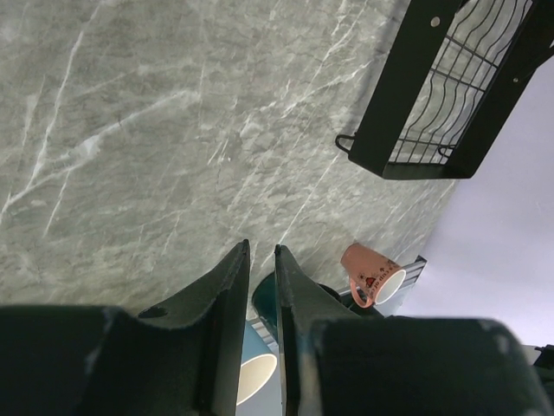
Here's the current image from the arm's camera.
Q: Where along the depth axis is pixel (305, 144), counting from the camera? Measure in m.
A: 0.38 metres
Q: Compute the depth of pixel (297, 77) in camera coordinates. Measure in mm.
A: 322 millimetres
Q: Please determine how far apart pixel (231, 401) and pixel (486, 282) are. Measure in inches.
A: 33 inches
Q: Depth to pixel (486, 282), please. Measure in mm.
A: 760 millimetres
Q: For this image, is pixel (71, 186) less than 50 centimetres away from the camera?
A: yes
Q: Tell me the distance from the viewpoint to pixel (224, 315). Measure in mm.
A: 77 millimetres
